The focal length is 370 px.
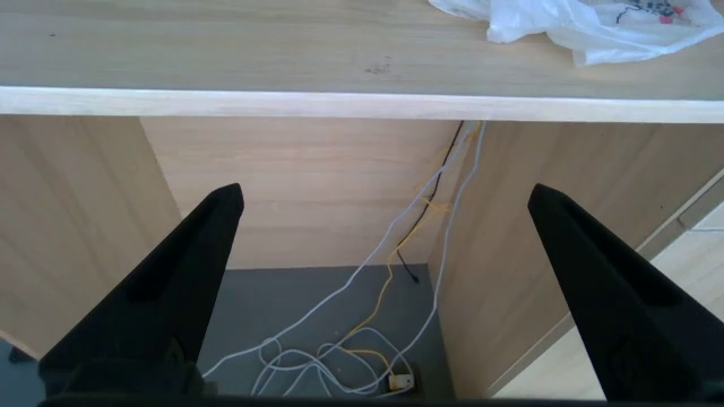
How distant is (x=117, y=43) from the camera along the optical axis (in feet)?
0.88

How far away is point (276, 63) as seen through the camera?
26.4cm

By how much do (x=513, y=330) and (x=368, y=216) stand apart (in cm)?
50.8

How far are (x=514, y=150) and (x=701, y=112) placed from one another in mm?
436

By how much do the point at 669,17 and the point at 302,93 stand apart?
1.143 ft

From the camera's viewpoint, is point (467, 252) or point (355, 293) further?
point (355, 293)

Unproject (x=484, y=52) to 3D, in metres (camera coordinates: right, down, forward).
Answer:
(0.098, -0.126, 0.290)

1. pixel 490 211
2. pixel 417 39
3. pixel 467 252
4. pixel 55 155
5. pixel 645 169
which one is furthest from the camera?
pixel 467 252

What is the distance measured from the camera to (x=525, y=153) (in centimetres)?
67.6

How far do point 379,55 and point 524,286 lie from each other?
0.56 m

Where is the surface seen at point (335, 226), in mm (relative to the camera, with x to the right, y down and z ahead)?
(-72, 43, 1117)

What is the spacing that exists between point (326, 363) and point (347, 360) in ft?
0.20

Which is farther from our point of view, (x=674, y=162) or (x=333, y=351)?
(x=333, y=351)

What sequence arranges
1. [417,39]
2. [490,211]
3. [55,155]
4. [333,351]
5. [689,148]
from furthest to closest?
1. [333,351]
2. [490,211]
3. [55,155]
4. [689,148]
5. [417,39]

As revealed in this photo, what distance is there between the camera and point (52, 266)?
0.56m

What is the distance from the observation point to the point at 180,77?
24.8cm

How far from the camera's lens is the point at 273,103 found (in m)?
0.25

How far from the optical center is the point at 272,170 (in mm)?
938

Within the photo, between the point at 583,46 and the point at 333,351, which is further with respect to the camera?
the point at 333,351

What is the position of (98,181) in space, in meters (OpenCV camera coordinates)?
(-0.468, -0.057, 0.667)

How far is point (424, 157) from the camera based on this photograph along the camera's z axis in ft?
3.10

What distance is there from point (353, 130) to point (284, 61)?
0.61 m

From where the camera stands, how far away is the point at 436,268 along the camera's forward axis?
1174mm
